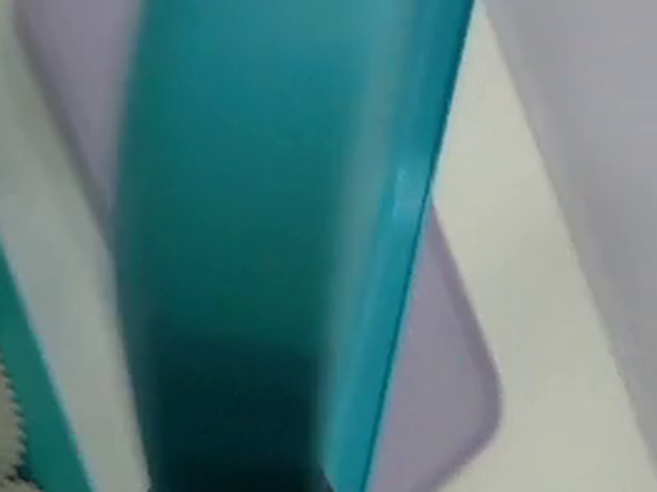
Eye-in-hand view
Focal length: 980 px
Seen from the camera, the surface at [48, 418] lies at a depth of thirty-one centimetres.
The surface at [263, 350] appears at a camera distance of six centimetres.
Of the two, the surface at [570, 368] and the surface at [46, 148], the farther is the surface at [570, 368].
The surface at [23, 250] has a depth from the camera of thirty-eight centimetres.
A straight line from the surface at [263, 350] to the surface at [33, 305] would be thirty-three centimetres long.
